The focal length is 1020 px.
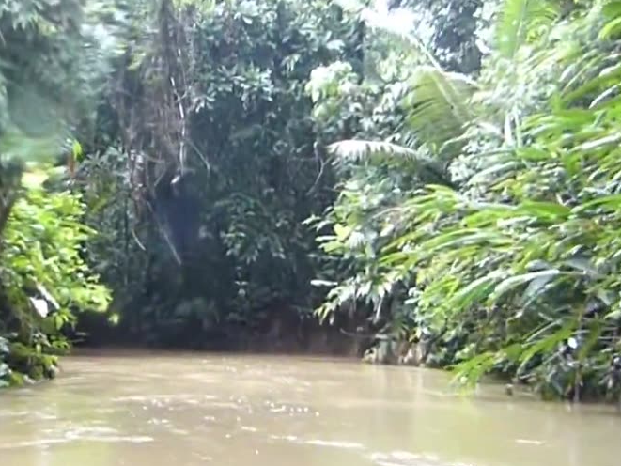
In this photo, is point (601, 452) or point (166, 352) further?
point (166, 352)

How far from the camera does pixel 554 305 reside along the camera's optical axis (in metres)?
5.65

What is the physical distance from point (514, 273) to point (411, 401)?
252 cm

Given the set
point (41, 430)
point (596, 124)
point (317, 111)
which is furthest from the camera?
point (317, 111)

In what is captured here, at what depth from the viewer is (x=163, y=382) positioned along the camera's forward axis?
813cm

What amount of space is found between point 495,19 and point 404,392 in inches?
184

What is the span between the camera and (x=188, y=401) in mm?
6615

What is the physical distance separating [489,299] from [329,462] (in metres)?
1.04

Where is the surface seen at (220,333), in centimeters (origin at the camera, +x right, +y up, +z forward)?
(-135, -151, 1515)

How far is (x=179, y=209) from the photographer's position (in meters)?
15.1

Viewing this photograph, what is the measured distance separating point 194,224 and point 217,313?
137 cm

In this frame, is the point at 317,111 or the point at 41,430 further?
the point at 317,111

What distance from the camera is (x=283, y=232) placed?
14596 mm

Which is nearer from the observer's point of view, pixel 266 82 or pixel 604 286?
pixel 604 286

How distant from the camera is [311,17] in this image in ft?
47.9

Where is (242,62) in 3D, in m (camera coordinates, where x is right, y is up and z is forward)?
(-0.96, 2.40, 14.41)

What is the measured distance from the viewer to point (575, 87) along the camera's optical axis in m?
7.13

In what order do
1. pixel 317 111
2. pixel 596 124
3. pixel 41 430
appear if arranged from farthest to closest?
pixel 317 111, pixel 41 430, pixel 596 124

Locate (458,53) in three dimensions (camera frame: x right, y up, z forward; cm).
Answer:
(192, 234, 1360)

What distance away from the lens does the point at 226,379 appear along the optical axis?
8754 mm

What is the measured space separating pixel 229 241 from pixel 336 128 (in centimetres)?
228

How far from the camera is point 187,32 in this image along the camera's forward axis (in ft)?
35.3

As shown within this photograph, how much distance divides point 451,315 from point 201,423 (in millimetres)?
2195
